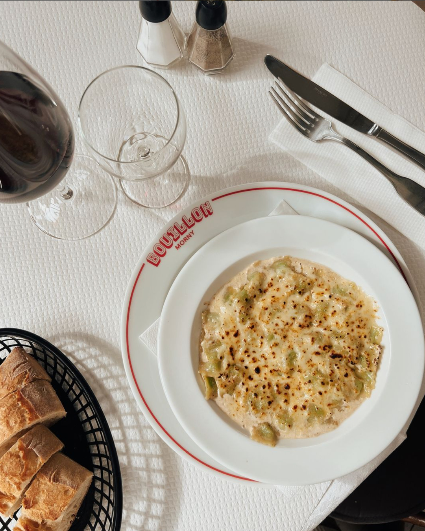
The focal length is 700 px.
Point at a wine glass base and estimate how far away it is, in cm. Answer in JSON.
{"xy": [78, 203], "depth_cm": 62.0}
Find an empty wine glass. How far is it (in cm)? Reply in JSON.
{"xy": [137, 133], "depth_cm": 61.2}
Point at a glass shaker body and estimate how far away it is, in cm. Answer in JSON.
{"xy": [161, 42], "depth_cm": 59.2}
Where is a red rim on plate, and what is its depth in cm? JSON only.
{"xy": [142, 267], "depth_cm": 59.0}
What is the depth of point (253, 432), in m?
0.561
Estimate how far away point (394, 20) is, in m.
0.617
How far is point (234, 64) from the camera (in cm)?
62.2
